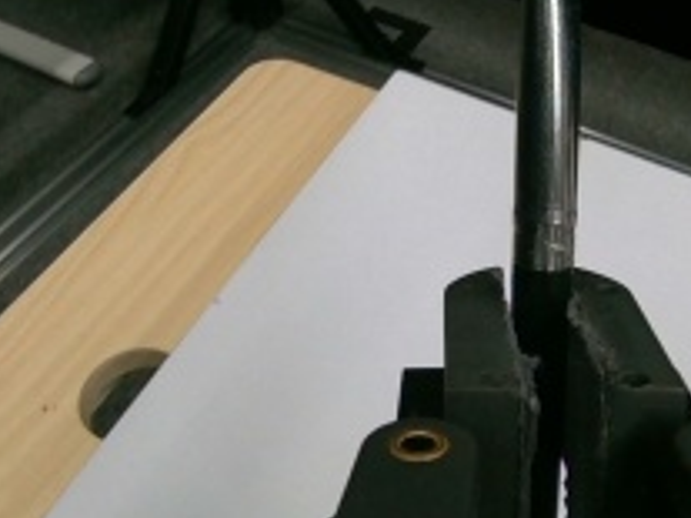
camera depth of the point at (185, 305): 0.391 metres
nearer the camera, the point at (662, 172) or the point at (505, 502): the point at (505, 502)
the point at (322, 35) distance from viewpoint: 1.596 metres
